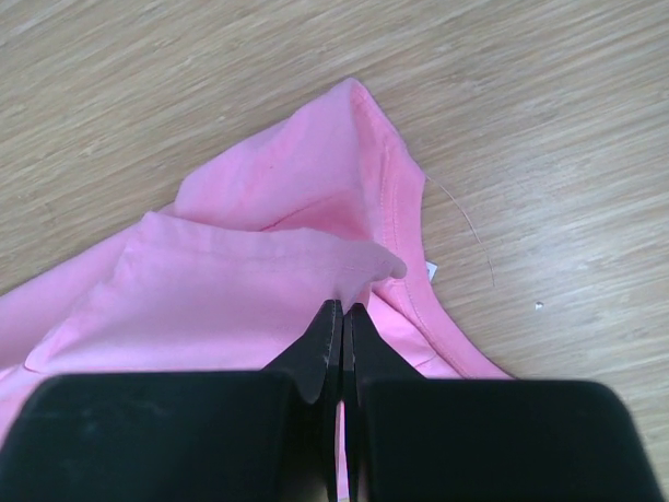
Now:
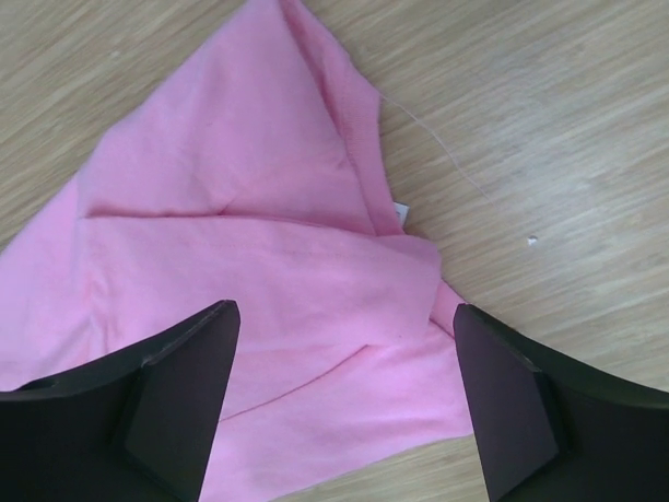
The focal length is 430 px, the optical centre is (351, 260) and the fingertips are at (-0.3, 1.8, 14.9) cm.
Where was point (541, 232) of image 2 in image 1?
[547, 300]
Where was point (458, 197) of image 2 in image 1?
[482, 263]
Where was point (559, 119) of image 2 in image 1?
[567, 212]
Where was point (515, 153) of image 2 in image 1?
[531, 234]
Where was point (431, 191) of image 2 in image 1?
[460, 256]
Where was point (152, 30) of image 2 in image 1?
[255, 104]
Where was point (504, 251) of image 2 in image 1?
[516, 311]
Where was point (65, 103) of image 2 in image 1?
[172, 149]
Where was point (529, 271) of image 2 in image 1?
[535, 331]
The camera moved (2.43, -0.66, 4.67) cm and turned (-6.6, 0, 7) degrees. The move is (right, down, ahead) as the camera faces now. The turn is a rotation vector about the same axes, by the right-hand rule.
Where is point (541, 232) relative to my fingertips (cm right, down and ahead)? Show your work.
Match in image 1: (547, 300)
Lens distortion: small
Without the rotation = (547, 300) rotated by (6.6, 0, -7) degrees = (547, 226)
Disparity in x = 547 - 541 = 6 px, too small to triangulate
Depth ≈ 21.4 cm
Right of the camera = (x - centre x) × depth / focal length = (541 - 351) × 21.4 / 430 = 9.5 cm
Down from the camera = (y - centre y) × depth / focal length = (232 - 260) × 21.4 / 430 = -1.4 cm
From the fingertips = (right, down, depth) - fingertips = (9.5, -1.4, 21.4) - (-0.3, 1.8, 14.9) = (9.8, -3.2, 6.5) cm
Between the fingers? no
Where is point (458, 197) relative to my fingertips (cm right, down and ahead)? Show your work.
Match in image 1: (482, 263)
Lens distortion: small
Without the rotation = (482, 263) rotated by (6.6, 0, -7) degrees = (479, 197)
Disparity in x = 479 - 458 = 21 px
Pixels from centre = 479 - 351 = 128 px
Depth = (focal length × move right - pixels from centre × move ahead) / disparity = (430 × 2.43 - 128 × 4.67) / 21 = (1044.9 - 597.76) / 21 = 447.14 / 21 = 21.3 cm
Right of the camera = (x - centre x) × depth / focal length = (458 - 351) × 21.3 / 430 = 5.3 cm
Down from the camera = (y - centre y) × depth / focal length = (197 - 260) × 21.3 / 430 = -3.1 cm
From the fingertips = (right, down, depth) - fingertips = (5.3, -3.1, 21.3) - (-0.3, 1.8, 14.9) = (5.6, -4.9, 6.4) cm
Between the fingers? no
